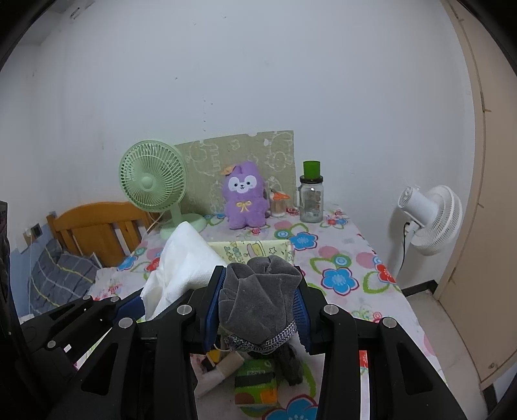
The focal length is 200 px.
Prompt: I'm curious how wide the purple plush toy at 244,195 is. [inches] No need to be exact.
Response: 5

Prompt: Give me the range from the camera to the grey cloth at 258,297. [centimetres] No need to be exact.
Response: 9

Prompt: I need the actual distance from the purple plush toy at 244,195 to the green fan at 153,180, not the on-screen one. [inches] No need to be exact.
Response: 11

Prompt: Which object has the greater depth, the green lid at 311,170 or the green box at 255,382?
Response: green lid

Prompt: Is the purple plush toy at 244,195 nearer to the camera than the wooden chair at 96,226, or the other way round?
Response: purple plush toy

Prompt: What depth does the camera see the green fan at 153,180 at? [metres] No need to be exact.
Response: 0.47

